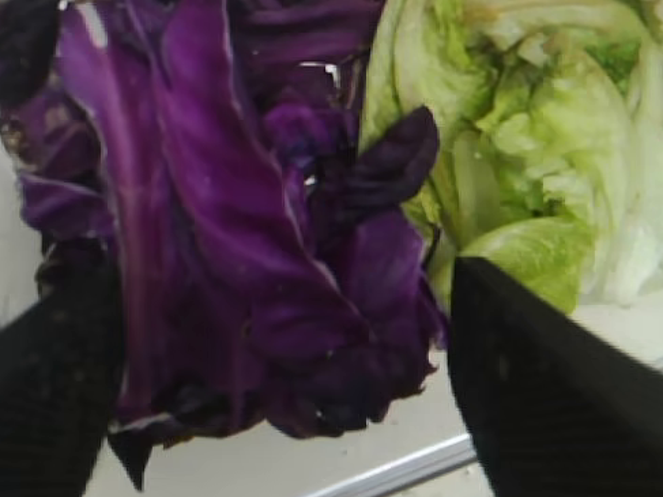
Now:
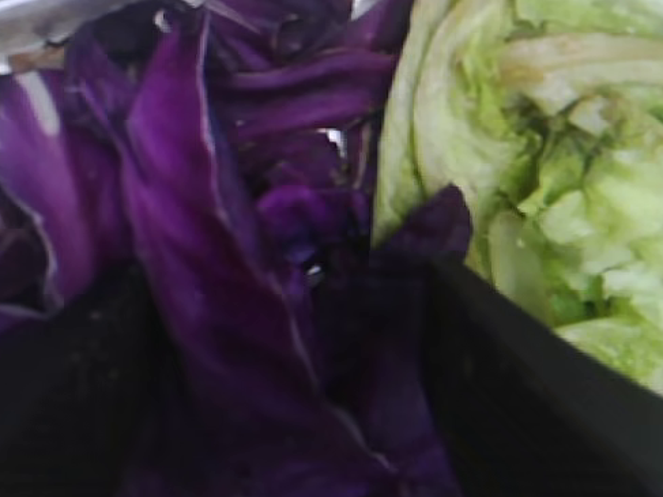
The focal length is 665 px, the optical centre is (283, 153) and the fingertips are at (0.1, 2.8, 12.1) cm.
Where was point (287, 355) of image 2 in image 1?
[280, 219]
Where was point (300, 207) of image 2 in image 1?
[301, 122]
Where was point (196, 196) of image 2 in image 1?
[214, 97]
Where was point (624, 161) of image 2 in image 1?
[561, 88]
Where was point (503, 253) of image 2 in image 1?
[464, 166]
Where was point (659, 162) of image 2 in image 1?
[589, 88]
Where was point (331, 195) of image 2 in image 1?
[327, 114]
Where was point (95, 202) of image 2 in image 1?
[137, 103]
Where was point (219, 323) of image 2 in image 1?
[225, 202]
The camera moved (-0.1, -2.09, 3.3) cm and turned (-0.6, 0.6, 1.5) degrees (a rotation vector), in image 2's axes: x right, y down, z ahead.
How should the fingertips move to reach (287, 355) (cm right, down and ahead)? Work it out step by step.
Match in image 1: (280, 219)
Lens distortion: small
Without the rotation = (280, 219) rotated by (0.6, -0.6, -1.5) degrees = (275, 212)
Parallax in y = 212 − 355 = -143 px
Pixels from centre = 212 − 153 = 59 px
Depth = (focal length × move down − pixels from centre × move ahead) ÷ parallax = (665 × (-2.09) − 59 × 3.3) ÷ (-143) = (-1389.85 − 194.7) ÷ (-143) = -1584.55 ÷ (-143) = 11.1 cm
Right of the camera = (x − centre x) × depth ÷ focal length = (287 − 283) × 11.1 ÷ 665 = 0.1 cm
Down from the camera = (y − centre y) × depth ÷ focal length = (355 − 153) × 11.1 ÷ 665 = 3.4 cm
From the fingertips = (right, down, depth) − fingertips = (0.1, 3.4, 11.1) − (0.1, 2.8, 12.1) = (0.0, 0.6, -1.0) cm
Between the fingers? yes
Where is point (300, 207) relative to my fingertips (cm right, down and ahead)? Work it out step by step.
Match in image 1: (301, 122)
Lens distortion: small
Without the rotation = (301, 122) rotated by (0.6, -0.6, -1.5) degrees = (293, 115)
Parallax in y = 115 − 207 = -92 px
Pixels from centre = 115 − 153 = -38 px
Depth = (focal length × move down − pixels from centre × move ahead) ÷ parallax = (665 × (-2.09) − (-38) × 3.3) ÷ (-92) = (-1389.85 − (-125.4)) ÷ (-92) = -1264.45 ÷ (-92) = 13.7 cm
Right of the camera = (x − centre x) × depth ÷ focal length = (300 − 283) × 13.7 ÷ 665 = 0.4 cm
Down from the camera = (y − centre y) × depth ÷ focal length = (207 − 153) × 13.7 ÷ 665 = 1.1 cm
From the fingertips = (right, down, depth) − fingertips = (0.4, 1.1, 13.7) − (0.1, 2.8, 12.1) = (0.3, -1.7, 1.6) cm
Between the fingers? no
